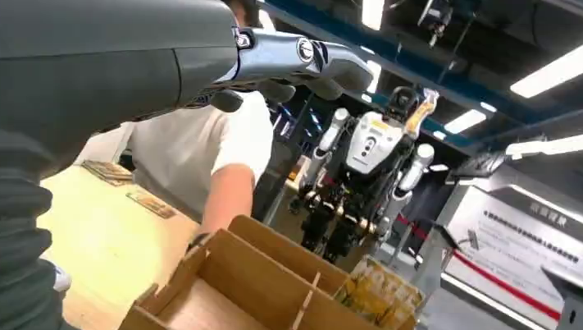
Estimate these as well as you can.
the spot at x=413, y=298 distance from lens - 10 inches
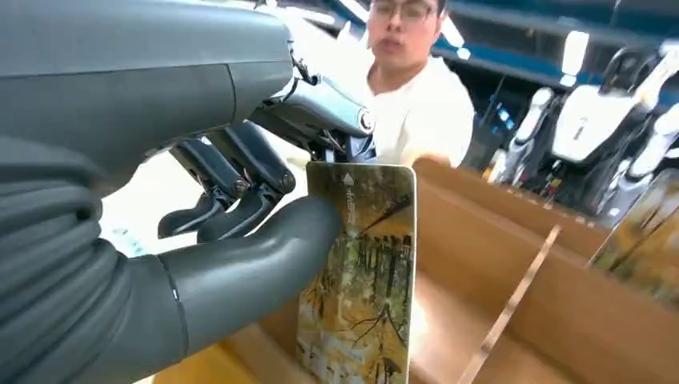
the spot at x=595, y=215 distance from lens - 70 inches
